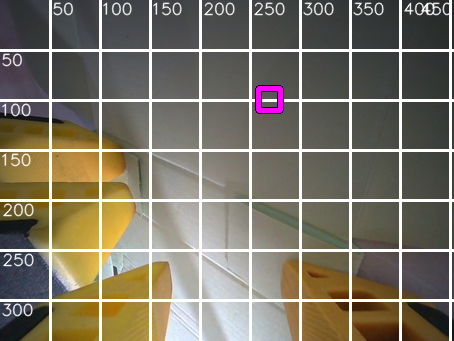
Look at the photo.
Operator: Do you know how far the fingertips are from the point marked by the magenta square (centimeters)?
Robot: I'd put it at 5.8 cm.
